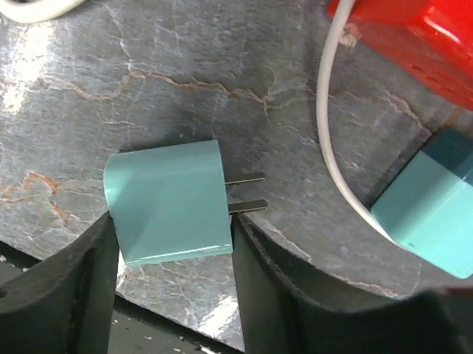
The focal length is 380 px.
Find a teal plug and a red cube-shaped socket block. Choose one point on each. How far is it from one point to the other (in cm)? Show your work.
Teal plug: pixel (166, 199), depth ≈ 13.1 cm
Red cube-shaped socket block: pixel (422, 11), depth ≈ 7.8 cm
Difference in the image plane ≈ 7.0 cm
Depth difference = 13.1 − 7.8 = 5.3 cm
Distance = √(difference in the image plane² + depth difference²) = √(7.0² + 5.3²) = 8.8 cm
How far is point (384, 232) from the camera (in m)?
0.163
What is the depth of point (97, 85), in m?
0.143
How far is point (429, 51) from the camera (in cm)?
8.7
